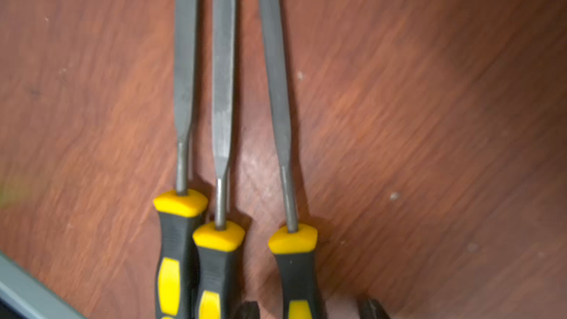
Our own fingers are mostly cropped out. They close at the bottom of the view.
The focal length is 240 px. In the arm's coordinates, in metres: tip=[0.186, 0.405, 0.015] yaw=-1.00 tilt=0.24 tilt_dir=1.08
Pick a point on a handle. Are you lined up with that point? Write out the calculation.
Handle: pixel (179, 210)
Going straight down, the gripper lands at: (315, 318)
Offset right in the image ≈ -0.047 m
Offset up in the image ≈ 0.041 m
Image right, in the arm's axes = (cos(yaw), sin(yaw)) = (cos(-1.00), sin(-1.00)) = (0.540, -0.841)
Image up, in the arm's axes = (-sin(yaw), cos(yaw)) = (0.841, 0.540)
Move = offset right × image right + offset up × image up = -0.047 × (0.540, -0.841) + 0.041 × (0.841, 0.540) = (0.009, 0.062) m
New position = tip + move = (0.186, 0.405) + (0.009, 0.062) = (0.195, 0.467) m
Distance to move = √(0.009² + 0.062²) = 0.063 m
Lined up (within 0.02 m)? 0.063 ≥ 0.02, so no
